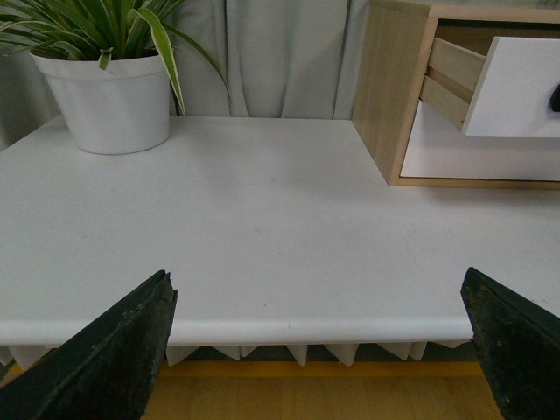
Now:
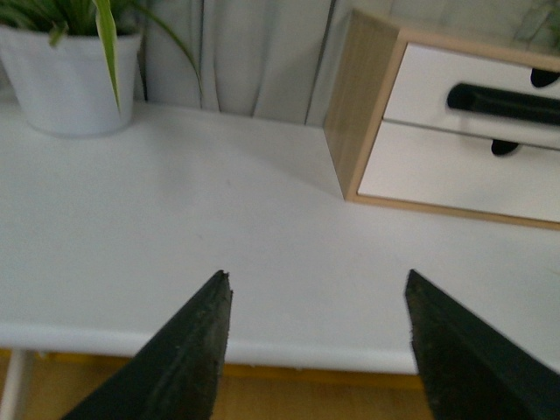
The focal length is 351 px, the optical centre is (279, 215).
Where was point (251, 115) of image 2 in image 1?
[279, 116]
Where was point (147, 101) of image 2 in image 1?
[180, 115]
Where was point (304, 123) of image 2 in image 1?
[332, 118]
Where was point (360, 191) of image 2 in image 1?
[403, 173]
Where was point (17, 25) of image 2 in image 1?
[68, 56]
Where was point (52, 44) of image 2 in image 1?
[102, 68]
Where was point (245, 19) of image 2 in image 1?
[267, 23]
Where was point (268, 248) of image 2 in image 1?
[324, 235]
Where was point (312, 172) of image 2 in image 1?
[350, 162]
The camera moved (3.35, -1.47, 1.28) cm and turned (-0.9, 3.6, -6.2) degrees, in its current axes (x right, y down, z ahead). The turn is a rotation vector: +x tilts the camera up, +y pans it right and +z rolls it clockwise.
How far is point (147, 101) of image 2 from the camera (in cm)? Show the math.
In image 1: (180, 115)
Lens distortion: small
Without the rotation = (180, 115) rotated by (0.9, -3.6, 6.2) degrees = (167, 95)
Shift in x = 167 - 147 = 20 px
Pixels from centre = 167 - 279 = -112 px
Depth = (focal length * move right - pixels from centre * move ahead) / shift = (351 * 3.35 - (-112) * 1.28) / 20 = (1175.85 - (-143.36)) / 20 = 1319.21 / 20 = 66.0 cm
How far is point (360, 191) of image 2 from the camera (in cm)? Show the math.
In image 1: (403, 173)
Lens distortion: small
Without the rotation = (403, 173) rotated by (0.9, -3.6, 6.2) degrees = (383, 181)
Shift in x = 383 - 360 = 23 px
Pixels from centre = 383 - 279 = 104 px
Depth = (focal length * move right - pixels from centre * move ahead) / shift = (351 * 3.35 - 104 * 1.28) / 23 = (1175.85 - 133.12) / 23 = 1042.73 / 23 = 45.3 cm
